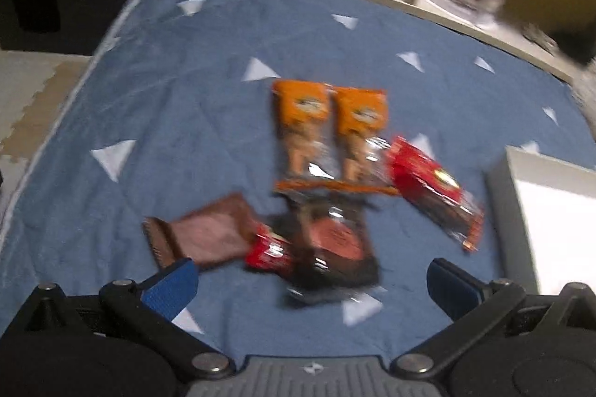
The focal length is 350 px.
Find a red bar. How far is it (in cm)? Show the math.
Pixel: (436, 189)
Edges: (420, 211), (451, 175)
Size in the image = sqrt((451 - 420)^2 + (211 - 175)^2) = 48 px
True size ≈ 4.9 cm
Depth = focal length * true size / size in the image = 350 * 4.9 / 48 = 35.7 cm
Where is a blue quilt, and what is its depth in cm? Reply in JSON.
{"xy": [201, 82], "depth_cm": 33.8}
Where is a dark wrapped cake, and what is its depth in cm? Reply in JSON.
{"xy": [336, 250], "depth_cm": 25.2}
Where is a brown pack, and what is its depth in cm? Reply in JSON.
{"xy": [206, 231], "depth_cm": 25.2}
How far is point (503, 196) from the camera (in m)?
0.36
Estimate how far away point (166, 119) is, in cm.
30.0
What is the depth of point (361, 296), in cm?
27.4
